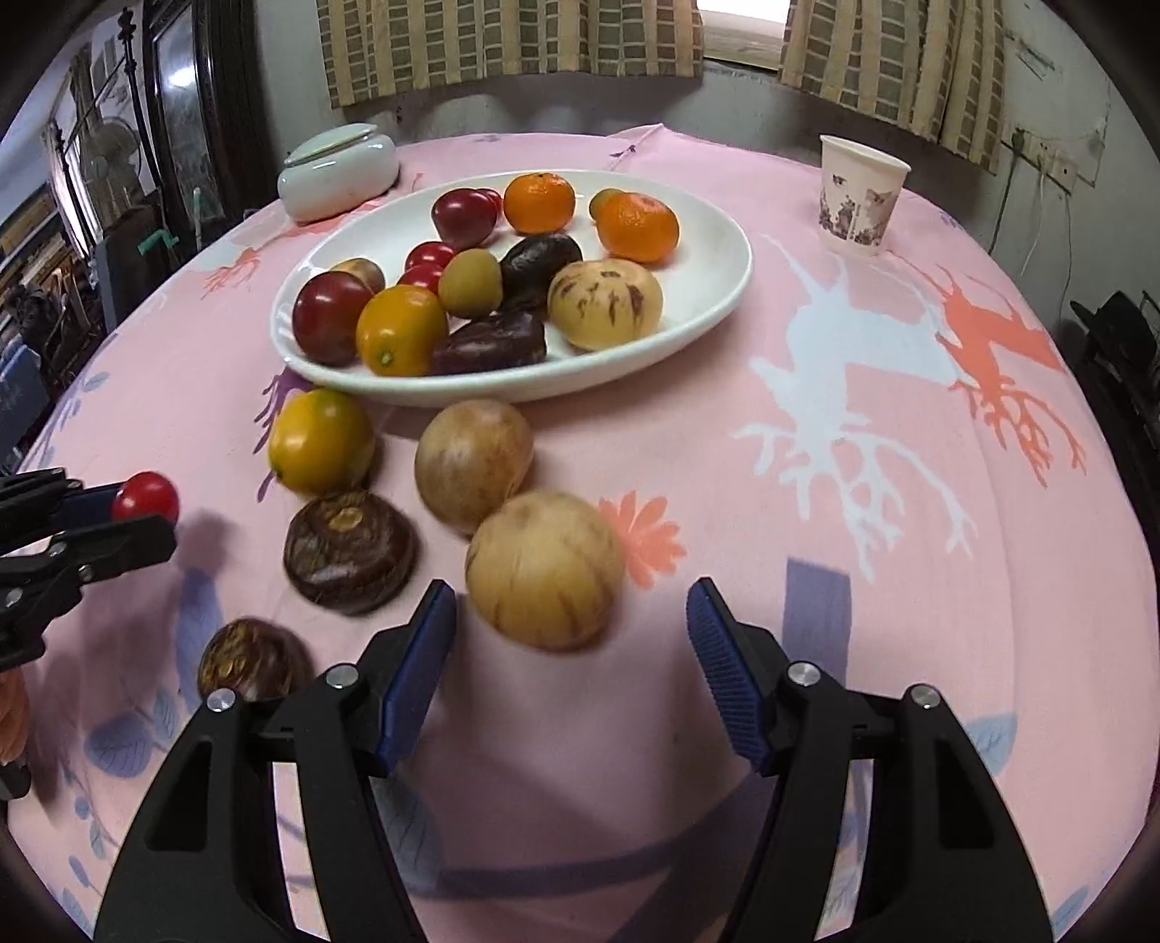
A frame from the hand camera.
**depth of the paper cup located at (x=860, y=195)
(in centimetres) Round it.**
The camera is 22 centimetres from the paper cup located at (x=860, y=195).

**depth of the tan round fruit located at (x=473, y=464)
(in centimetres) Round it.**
The camera is 12 centimetres from the tan round fruit located at (x=473, y=464).

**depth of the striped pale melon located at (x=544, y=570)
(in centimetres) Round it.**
The camera is 10 centimetres from the striped pale melon located at (x=544, y=570).

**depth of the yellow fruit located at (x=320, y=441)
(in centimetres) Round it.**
The camera is 13 centimetres from the yellow fruit located at (x=320, y=441).

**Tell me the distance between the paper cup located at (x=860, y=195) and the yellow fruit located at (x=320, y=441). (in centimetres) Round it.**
Roughly 35 centimetres.

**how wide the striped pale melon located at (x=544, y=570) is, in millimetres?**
About 39 millimetres, judging by the image.

